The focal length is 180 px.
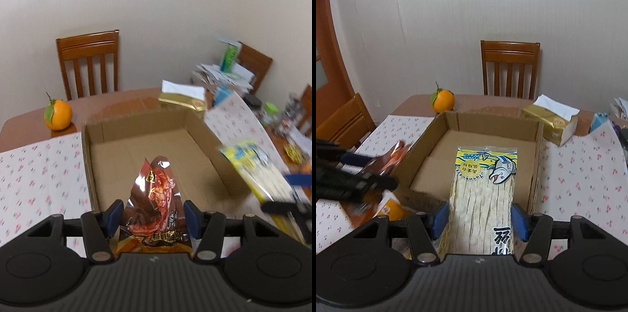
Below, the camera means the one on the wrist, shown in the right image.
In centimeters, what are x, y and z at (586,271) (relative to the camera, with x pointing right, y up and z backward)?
(3.7, -3.7, -4.0)

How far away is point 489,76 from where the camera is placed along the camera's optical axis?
1.173m

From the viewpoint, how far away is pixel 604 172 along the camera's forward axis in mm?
346

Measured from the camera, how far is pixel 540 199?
326mm

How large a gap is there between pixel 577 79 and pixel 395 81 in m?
1.560

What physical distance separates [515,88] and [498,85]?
117 mm

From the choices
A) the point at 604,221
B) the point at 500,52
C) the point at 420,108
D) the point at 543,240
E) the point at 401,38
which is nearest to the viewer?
the point at 543,240

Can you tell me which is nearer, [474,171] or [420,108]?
[474,171]

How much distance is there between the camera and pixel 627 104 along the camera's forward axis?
78.7 centimetres

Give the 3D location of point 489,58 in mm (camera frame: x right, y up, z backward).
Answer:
(108, 652, -1064)

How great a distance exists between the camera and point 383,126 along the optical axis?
586mm

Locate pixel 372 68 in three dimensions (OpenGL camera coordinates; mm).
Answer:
(-1015, 897, -1456)

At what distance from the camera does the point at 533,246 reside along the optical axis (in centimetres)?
6.2

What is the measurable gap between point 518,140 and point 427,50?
1.206 m

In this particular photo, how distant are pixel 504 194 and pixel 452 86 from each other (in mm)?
1394

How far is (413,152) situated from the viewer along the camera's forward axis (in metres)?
0.362

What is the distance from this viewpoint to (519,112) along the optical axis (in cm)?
55.8

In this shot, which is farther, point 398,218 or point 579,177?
point 579,177

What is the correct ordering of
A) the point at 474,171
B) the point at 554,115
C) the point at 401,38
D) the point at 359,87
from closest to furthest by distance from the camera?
the point at 474,171 → the point at 554,115 → the point at 401,38 → the point at 359,87

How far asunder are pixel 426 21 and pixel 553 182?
1361 millimetres

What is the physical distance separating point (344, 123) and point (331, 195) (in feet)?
1.909

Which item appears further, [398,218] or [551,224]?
[398,218]

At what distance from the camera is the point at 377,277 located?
0.040 metres
